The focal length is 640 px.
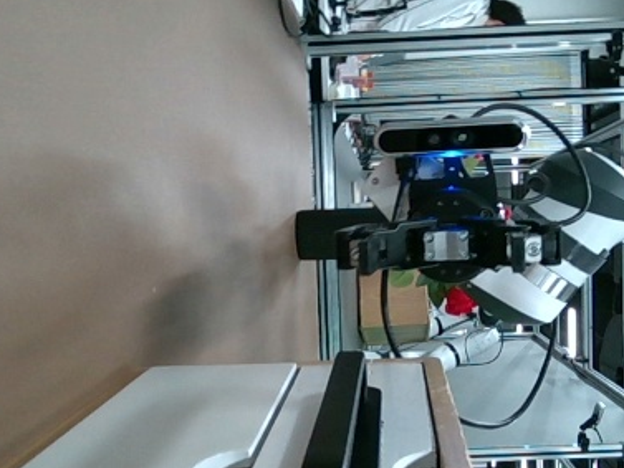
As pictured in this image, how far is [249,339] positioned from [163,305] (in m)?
0.301

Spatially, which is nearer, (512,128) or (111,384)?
(111,384)

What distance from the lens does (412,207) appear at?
1.657 ft

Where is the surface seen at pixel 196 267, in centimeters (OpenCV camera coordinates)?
(-10.5, 3.1, 59.2)

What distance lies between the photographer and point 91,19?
0.409 m

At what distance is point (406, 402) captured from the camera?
0.322 metres

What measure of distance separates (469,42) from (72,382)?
1.264 meters

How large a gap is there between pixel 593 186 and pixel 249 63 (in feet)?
1.586

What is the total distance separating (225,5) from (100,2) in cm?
34.7

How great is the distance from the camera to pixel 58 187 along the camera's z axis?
358 millimetres

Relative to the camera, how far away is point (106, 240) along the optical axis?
1.352ft

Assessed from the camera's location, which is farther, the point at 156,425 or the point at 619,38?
the point at 619,38

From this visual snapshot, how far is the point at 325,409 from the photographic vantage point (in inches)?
9.02

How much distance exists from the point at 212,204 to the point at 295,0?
817 millimetres

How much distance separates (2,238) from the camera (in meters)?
0.304

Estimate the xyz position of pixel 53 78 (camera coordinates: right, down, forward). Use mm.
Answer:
(-139, -84, 359)

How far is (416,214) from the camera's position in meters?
0.503

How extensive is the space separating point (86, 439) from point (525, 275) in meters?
0.406

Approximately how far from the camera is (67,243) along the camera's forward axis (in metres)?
0.362

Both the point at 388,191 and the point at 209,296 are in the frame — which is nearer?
the point at 388,191

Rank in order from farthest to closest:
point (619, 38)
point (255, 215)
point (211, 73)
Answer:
point (619, 38) → point (255, 215) → point (211, 73)

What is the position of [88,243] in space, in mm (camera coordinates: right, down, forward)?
(-132, 6, 389)

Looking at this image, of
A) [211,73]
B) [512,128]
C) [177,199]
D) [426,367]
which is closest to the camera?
[426,367]
